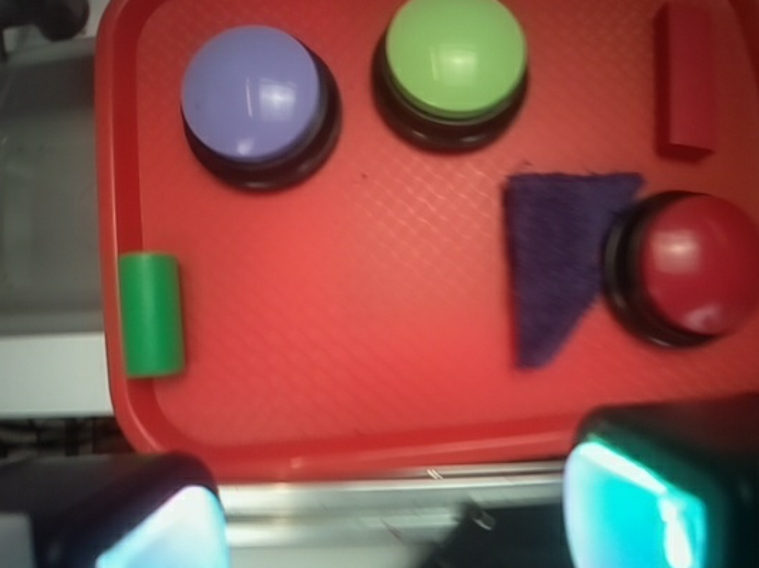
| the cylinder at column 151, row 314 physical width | 0.029 meters |
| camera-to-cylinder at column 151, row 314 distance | 0.229 meters |
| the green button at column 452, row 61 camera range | 0.229 meters |
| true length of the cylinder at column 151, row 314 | 0.061 meters |
